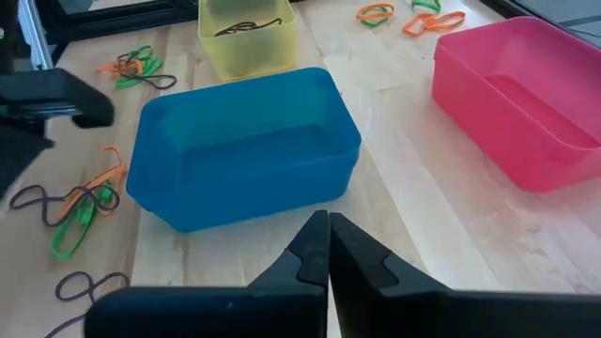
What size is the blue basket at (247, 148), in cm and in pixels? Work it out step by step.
Actual size ~ 18.4 cm
Edges: (129, 173), (356, 128)
Size in pixels = sqrt((356 - 129)**2 + (173 - 128)**2) = 231 px
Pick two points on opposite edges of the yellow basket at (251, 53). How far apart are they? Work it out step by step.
Actual size ~ 12.0 cm
Edges: (201, 40), (296, 40)
Size in pixels = 296 - 201 = 95 px
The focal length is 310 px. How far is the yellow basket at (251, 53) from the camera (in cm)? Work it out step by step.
Depth = focal length * actual size / size in pixels = 310 * 12.0 / 95 = 39.2 cm
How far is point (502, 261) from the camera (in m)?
0.238
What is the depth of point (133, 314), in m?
0.035
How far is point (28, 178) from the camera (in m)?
0.336
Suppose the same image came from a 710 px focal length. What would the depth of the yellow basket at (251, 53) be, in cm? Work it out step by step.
Depth = focal length * actual size / size in pixels = 710 * 12.0 / 95 = 89.7 cm
